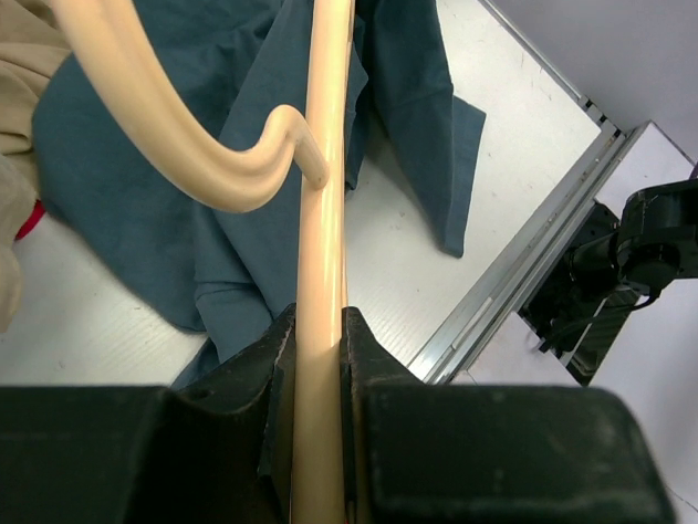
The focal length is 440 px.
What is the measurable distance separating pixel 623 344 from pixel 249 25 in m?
0.533

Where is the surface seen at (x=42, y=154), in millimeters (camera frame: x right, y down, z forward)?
(-229, -81, 317)

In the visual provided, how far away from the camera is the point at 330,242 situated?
120 mm

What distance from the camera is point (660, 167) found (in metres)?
0.612

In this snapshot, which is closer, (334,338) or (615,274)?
(334,338)

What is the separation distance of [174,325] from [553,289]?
15.66 inches

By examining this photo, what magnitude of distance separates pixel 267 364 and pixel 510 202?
18.72 inches

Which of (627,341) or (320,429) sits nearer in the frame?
(320,429)

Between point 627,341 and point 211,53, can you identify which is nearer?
point 211,53

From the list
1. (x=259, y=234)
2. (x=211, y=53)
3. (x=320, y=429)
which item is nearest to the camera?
(x=320, y=429)

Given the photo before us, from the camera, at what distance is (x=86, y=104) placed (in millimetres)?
327

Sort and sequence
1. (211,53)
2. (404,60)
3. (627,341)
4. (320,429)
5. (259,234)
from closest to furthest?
(320,429), (259,234), (404,60), (211,53), (627,341)

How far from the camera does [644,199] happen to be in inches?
16.21

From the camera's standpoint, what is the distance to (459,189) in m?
0.485

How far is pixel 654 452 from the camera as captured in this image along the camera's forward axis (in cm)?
48.1

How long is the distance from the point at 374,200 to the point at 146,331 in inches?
9.79

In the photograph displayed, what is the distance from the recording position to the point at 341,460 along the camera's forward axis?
98 mm

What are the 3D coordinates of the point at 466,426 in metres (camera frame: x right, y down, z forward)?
(0.009, 0.012, 0.032)

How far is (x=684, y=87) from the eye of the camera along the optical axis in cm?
57.9

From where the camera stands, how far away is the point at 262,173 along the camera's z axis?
0.255 ft

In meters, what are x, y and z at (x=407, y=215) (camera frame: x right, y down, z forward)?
(0.062, -0.049, 0.461)

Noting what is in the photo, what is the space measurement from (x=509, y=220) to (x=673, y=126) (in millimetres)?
327

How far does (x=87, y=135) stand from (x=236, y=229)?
0.466ft
